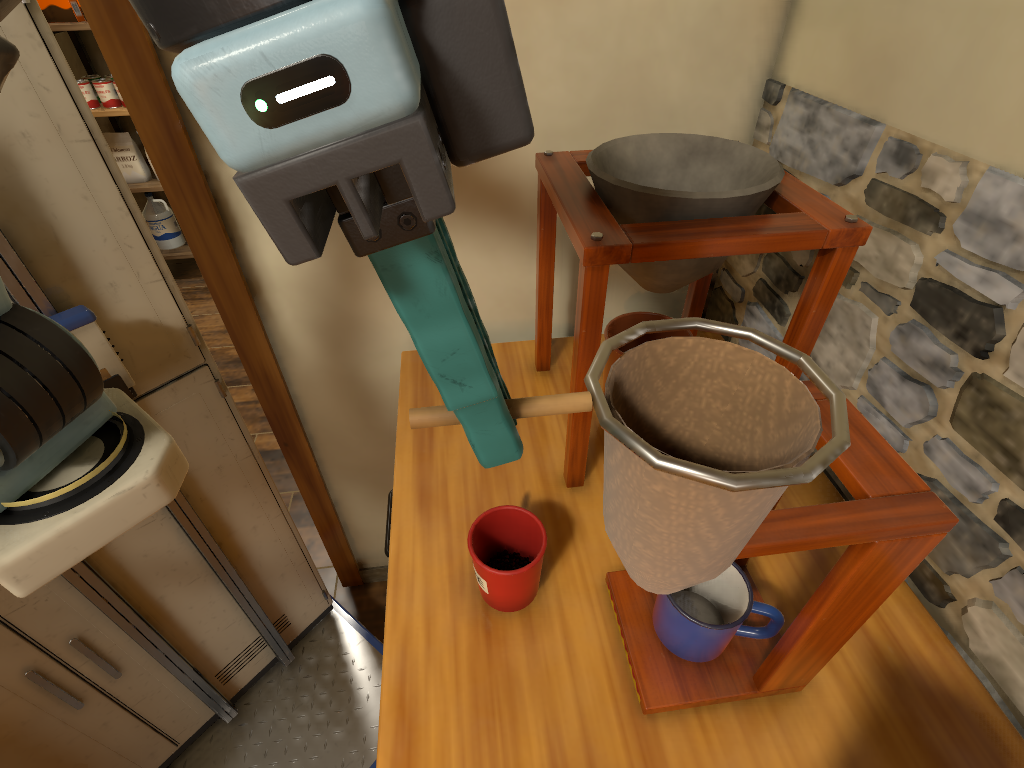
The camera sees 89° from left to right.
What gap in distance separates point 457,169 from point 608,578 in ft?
2.029

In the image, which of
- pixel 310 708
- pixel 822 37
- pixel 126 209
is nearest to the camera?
pixel 126 209

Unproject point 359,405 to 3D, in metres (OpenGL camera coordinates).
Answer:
(-0.317, -0.045, -1.076)

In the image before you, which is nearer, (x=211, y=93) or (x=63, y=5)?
(x=211, y=93)

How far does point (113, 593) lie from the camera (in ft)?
2.495

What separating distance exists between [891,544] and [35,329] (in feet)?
2.195

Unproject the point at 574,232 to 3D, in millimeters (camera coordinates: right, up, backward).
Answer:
(60, 146, -500)

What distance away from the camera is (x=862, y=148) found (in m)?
0.603

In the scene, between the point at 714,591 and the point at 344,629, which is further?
the point at 344,629

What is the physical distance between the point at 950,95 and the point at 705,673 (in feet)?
1.992

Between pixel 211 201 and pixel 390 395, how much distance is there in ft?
1.520

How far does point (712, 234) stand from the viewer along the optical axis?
483 millimetres

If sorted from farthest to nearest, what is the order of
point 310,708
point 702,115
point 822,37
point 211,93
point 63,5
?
point 63,5 → point 310,708 → point 702,115 → point 822,37 → point 211,93

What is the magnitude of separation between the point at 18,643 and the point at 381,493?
0.667 m

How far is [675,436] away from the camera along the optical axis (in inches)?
10.83

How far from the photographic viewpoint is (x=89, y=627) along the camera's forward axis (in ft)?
2.567

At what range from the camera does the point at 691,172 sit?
643 mm

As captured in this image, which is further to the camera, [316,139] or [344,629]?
[344,629]

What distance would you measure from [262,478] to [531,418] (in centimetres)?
51.2

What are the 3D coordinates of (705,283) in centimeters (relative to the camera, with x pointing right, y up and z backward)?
(30.3, 15.7, -81.1)

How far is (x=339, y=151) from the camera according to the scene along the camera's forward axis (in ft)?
0.318

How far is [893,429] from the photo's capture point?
23.55 inches

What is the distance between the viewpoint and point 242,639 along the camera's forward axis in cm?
105.4
